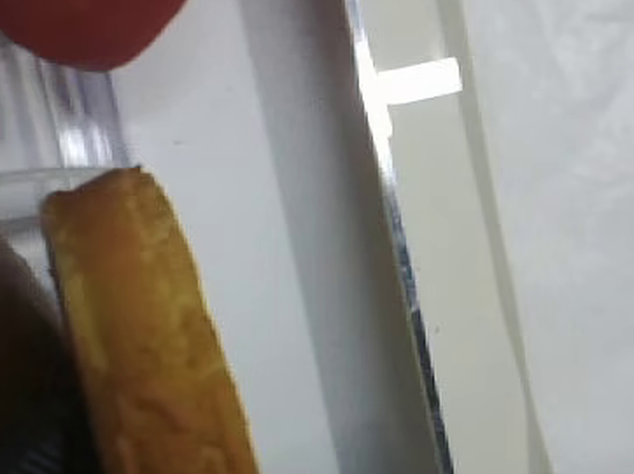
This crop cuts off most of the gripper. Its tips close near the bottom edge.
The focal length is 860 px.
From the wrist cam's point of view, where is the brown bun at (163, 403) relative to the gripper's aim, horizontally and vertically, in centimeters? Leave out the unit. Positive means right and down.
-2.6, -1.6
